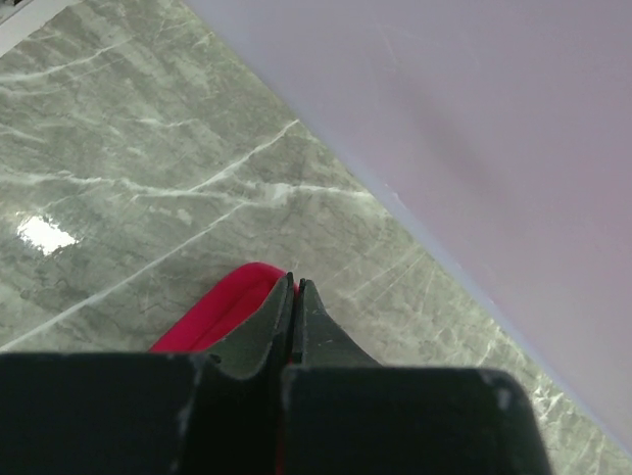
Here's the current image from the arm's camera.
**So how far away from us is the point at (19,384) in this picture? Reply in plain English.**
The scene depth at the point at (19,384) is 3.2 centimetres.

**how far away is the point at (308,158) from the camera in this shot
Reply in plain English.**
The point at (308,158) is at a depth of 24.0 centimetres.

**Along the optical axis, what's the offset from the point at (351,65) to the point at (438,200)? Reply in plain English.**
In this image, the point at (438,200) is behind the point at (351,65) by roughly 4.9 centimetres.

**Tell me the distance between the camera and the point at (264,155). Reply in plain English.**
Seen from the camera, the point at (264,155) lies at a depth of 22.6 centimetres.

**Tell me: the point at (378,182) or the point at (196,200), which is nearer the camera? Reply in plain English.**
Of the point at (196,200) and the point at (378,182), the one nearer the lens is the point at (196,200).

